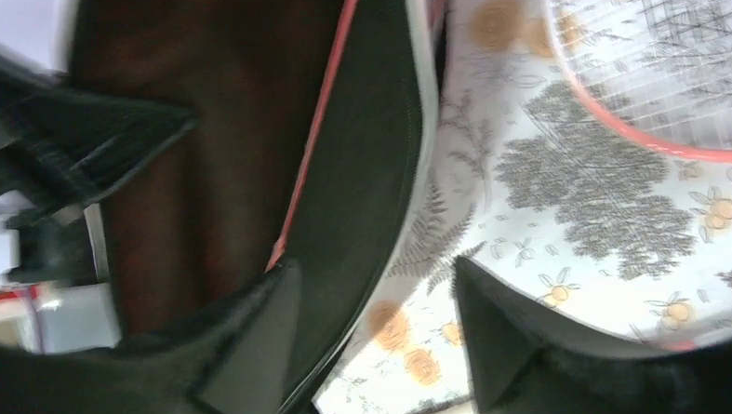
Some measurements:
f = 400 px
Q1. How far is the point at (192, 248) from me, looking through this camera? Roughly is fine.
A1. roughly 29 cm

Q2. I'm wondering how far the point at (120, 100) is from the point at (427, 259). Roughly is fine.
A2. roughly 23 cm

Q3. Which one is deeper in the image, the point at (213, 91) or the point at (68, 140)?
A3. the point at (213, 91)

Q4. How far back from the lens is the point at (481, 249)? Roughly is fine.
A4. roughly 28 cm

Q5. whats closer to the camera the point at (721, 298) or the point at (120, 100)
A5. the point at (721, 298)

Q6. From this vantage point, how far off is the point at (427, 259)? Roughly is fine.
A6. roughly 30 cm

